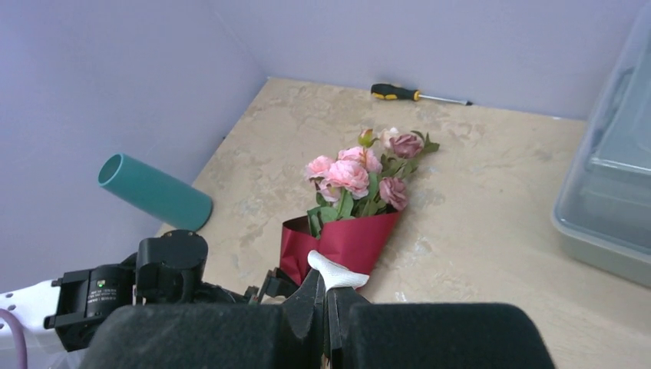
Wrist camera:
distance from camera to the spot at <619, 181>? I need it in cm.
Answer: 24.6 centimetres.
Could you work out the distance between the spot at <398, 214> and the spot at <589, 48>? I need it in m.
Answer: 0.309 metres.
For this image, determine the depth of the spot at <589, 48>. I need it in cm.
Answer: 38.2 centimetres.
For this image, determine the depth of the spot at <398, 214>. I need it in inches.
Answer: 20.0 inches.
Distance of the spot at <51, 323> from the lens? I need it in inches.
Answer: 12.9 inches.
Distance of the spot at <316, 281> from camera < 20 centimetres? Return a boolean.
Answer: True
